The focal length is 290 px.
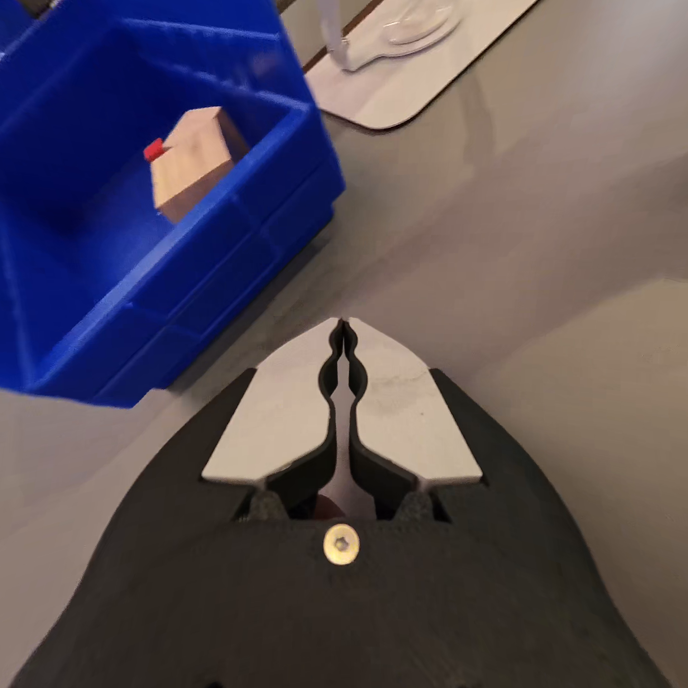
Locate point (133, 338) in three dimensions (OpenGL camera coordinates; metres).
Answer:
(-0.114, 0.003, -0.157)

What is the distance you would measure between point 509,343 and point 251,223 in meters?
0.152

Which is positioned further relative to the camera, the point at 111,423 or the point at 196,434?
the point at 111,423

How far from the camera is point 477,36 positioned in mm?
239

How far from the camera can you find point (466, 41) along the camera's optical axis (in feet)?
0.793

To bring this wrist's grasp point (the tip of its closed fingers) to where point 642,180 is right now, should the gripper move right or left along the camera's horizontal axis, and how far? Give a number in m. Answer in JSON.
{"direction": "right", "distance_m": 0.159}

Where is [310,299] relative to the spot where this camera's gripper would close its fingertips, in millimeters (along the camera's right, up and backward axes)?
(-24, 21, -59)

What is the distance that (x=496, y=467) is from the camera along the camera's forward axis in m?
0.065

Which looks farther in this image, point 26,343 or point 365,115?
point 365,115

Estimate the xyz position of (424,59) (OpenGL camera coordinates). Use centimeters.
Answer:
(7.0, 24.8, -25.2)

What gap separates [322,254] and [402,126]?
0.427 feet

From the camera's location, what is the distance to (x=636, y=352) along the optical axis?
0.127 meters

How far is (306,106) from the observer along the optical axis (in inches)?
5.79

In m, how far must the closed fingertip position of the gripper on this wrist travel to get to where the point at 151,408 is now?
0.169

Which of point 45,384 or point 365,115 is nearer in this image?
point 45,384

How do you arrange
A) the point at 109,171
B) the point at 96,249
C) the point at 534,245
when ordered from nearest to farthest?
the point at 534,245 < the point at 96,249 < the point at 109,171

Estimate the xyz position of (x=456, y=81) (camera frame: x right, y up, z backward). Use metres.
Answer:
(0.091, 0.212, -0.233)

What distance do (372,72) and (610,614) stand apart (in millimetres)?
374

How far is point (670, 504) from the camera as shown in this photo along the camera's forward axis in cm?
10.7

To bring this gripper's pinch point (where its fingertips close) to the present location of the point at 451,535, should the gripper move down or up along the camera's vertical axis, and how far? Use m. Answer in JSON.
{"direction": "down", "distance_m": 0.044}

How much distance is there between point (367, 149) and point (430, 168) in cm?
6.3

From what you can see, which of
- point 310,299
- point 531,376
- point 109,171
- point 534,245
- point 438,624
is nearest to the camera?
point 438,624

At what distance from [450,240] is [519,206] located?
0.141 ft

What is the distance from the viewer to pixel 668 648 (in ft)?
0.311

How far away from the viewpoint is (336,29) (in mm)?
249

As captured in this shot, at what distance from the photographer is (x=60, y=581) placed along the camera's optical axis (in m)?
0.184

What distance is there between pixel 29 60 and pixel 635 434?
50.0 centimetres
